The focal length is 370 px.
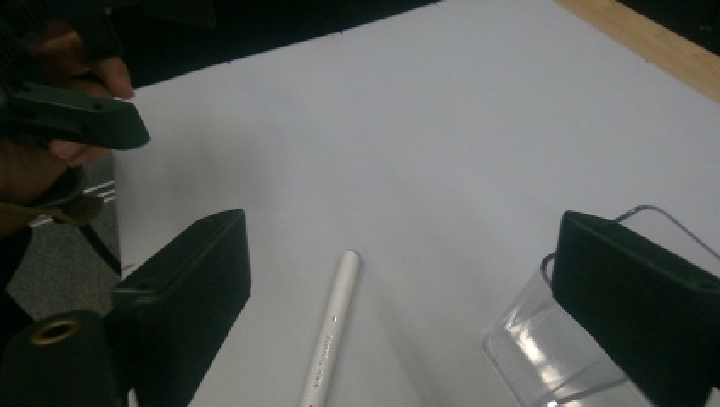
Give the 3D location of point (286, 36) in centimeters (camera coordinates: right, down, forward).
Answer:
(-8.8, -19.9, 43.8)

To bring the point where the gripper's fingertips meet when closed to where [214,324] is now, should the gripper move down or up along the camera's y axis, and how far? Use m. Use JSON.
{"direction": "down", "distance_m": 0.018}

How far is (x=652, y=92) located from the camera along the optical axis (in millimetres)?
340

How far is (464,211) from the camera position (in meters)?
0.274

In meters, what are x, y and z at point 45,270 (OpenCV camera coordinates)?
(-0.869, 0.186, 1.011)

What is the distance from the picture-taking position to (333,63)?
15.27 inches

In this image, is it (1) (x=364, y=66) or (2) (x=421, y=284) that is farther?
(1) (x=364, y=66)

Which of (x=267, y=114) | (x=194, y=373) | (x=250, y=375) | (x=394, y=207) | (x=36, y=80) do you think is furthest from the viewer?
(x=267, y=114)

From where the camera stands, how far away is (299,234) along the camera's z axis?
0.881 feet

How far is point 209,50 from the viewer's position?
0.422 m

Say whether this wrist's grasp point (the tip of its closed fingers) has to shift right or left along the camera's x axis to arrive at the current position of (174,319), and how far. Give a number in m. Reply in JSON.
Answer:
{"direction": "left", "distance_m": 0.040}

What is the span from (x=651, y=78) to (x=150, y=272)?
44.8cm

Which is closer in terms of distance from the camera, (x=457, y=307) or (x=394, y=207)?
(x=457, y=307)

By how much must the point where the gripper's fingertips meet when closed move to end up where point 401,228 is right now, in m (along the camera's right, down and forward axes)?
(0.021, 0.012, 0.155)

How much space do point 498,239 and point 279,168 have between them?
0.179 meters

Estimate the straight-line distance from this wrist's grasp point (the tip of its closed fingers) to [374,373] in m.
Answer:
0.135

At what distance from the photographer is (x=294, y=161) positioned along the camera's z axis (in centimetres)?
31.0

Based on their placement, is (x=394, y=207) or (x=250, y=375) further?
(x=394, y=207)

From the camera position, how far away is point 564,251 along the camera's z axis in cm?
9.3

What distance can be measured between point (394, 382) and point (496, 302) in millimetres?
81

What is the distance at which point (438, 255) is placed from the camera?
0.254m

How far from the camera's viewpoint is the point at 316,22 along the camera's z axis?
0.456 m

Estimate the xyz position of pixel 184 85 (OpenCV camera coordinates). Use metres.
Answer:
(-0.179, -0.120, 0.375)

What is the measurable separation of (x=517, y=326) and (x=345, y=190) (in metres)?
0.152

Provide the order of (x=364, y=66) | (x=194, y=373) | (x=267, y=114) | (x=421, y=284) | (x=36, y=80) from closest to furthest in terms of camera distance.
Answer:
(x=194, y=373), (x=36, y=80), (x=421, y=284), (x=267, y=114), (x=364, y=66)

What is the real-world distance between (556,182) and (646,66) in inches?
7.57

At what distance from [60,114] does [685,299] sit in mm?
201
